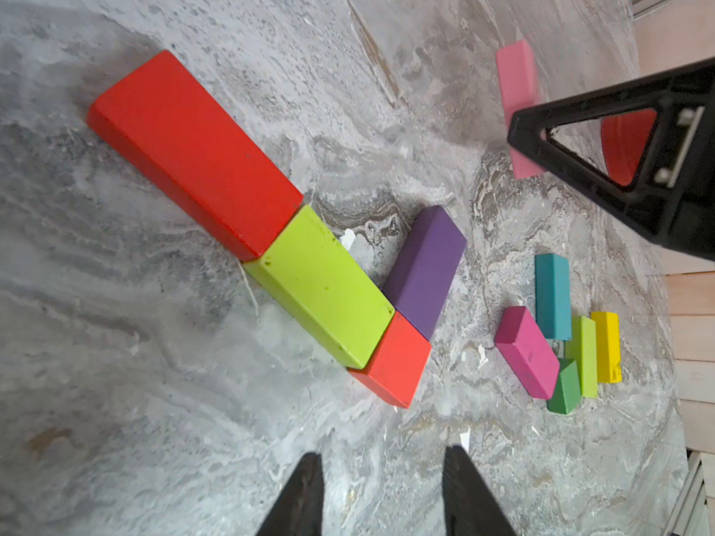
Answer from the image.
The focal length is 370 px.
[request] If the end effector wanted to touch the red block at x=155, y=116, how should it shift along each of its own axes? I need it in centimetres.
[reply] left: 6.7, up: 7.2 and forward: 5.2
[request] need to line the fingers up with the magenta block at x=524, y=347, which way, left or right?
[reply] right
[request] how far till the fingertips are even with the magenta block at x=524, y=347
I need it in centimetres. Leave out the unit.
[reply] 12.1
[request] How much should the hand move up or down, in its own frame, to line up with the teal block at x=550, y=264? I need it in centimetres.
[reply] down: 4.5
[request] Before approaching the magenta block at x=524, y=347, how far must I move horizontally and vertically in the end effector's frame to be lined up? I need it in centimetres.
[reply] right: 8.9 and down: 6.8
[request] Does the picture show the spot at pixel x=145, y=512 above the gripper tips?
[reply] no
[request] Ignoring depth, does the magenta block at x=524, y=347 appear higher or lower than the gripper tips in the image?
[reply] higher
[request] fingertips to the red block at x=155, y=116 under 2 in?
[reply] no
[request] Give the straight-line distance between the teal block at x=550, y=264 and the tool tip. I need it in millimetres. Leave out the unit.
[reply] 225
